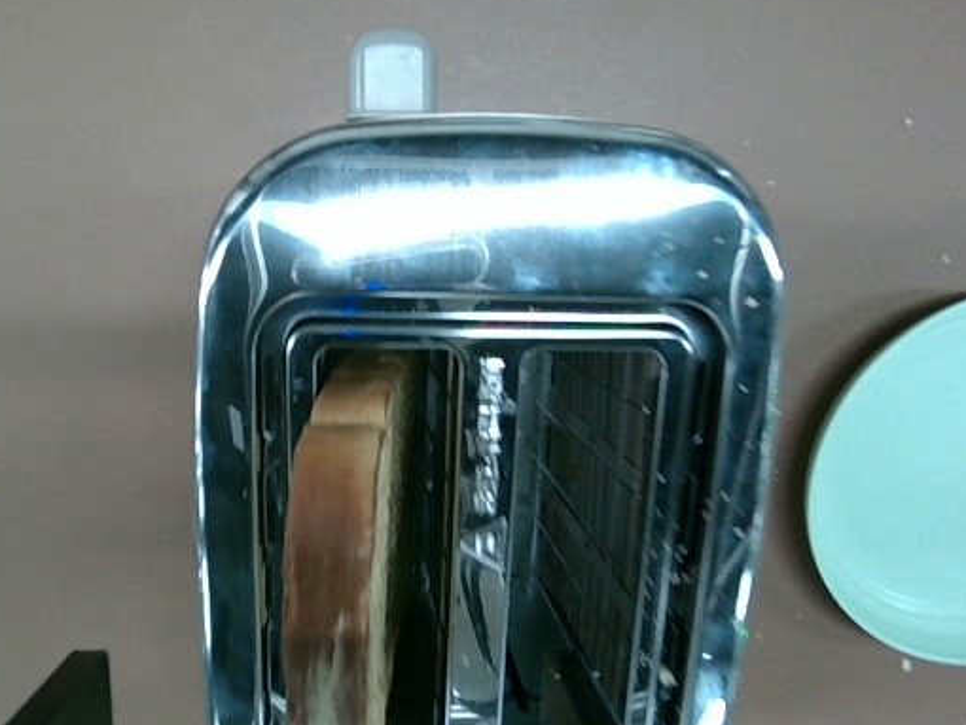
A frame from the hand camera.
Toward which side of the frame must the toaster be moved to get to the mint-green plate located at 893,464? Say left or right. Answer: right
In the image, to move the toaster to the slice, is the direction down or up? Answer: down
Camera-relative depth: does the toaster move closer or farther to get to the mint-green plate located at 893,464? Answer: farther
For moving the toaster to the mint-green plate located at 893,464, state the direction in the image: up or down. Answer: down
